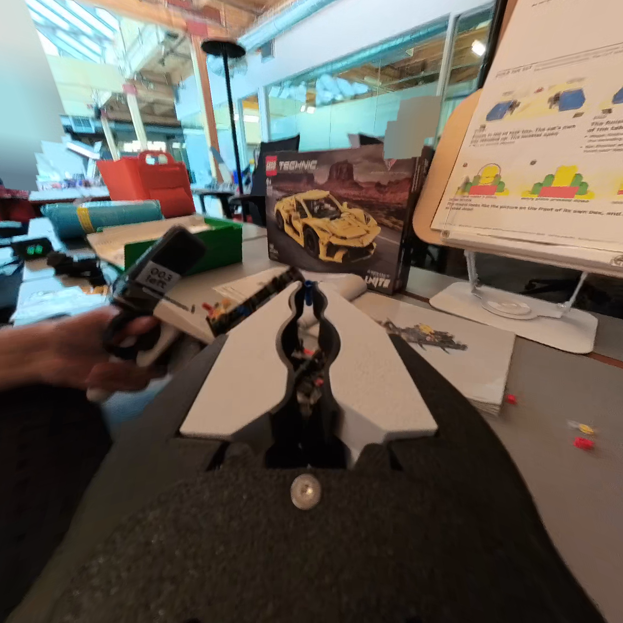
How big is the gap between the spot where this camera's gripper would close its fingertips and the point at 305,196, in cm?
49.5

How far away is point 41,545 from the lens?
162 mm

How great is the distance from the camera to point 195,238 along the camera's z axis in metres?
0.31

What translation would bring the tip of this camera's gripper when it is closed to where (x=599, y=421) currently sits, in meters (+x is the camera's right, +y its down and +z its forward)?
(0.289, 0.125, 0.109)

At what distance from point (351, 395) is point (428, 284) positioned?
0.57 meters

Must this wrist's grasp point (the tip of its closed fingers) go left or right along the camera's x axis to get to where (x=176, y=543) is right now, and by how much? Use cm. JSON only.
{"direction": "left", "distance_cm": 2.2}

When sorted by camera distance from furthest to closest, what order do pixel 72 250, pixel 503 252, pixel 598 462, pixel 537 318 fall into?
pixel 72 250 → pixel 537 318 → pixel 503 252 → pixel 598 462

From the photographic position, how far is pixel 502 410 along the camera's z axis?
27.5cm

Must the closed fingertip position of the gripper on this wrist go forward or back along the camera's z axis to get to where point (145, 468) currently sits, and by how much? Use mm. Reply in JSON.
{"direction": "back", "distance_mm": 95}

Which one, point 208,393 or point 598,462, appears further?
point 598,462

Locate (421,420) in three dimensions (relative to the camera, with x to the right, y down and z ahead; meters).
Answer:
(0.028, 0.028, 0.066)

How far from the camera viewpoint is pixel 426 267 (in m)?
2.31

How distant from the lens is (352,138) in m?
1.94

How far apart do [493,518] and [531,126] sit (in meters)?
0.50

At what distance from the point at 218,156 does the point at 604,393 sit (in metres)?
4.10

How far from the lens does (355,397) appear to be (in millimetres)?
72

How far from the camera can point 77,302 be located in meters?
0.51

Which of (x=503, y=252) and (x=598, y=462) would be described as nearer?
(x=598, y=462)

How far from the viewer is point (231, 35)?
442.4 cm

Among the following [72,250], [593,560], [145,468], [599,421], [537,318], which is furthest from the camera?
[72,250]

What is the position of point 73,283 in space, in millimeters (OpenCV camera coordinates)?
(-545, -65, 598)

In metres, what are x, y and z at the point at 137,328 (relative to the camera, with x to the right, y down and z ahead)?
(-0.146, 0.014, 0.219)

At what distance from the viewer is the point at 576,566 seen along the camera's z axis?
16.7cm

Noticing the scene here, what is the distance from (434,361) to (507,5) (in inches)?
63.17

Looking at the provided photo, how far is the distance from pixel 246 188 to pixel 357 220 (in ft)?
12.33

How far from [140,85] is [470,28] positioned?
5.58 metres

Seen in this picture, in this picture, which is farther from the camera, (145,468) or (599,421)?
(599,421)
